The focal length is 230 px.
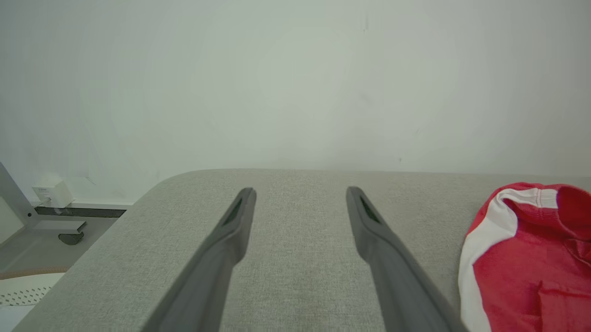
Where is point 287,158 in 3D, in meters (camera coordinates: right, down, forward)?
(-0.017, -0.006, 0.668)

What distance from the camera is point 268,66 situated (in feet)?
1.810

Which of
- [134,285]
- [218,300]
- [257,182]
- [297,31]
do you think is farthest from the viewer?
[297,31]

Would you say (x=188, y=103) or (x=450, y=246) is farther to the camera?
(x=188, y=103)

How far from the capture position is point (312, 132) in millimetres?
626

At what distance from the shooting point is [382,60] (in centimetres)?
53.7

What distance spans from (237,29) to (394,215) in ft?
1.659

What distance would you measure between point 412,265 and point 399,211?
24.9 cm

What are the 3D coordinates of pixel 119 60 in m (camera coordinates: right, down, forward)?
(-0.434, -0.252, 0.554)

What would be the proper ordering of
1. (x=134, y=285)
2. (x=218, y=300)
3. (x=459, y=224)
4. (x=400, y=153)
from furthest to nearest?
(x=400, y=153), (x=459, y=224), (x=134, y=285), (x=218, y=300)

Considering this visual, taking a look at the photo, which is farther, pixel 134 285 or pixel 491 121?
pixel 491 121

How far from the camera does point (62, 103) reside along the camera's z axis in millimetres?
607

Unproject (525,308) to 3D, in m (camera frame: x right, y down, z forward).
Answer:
(0.182, 0.116, 0.167)

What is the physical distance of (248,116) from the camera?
24.06 inches

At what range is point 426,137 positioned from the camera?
62.5cm

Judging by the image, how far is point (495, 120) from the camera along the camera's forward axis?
0.596m

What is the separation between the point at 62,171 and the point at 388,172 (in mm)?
964

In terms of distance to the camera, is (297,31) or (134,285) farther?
(297,31)

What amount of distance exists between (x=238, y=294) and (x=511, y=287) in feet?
0.767

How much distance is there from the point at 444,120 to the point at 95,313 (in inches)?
29.39

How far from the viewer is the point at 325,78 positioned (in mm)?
559

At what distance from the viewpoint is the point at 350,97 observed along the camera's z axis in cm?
57.9

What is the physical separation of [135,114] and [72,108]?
7.20 inches
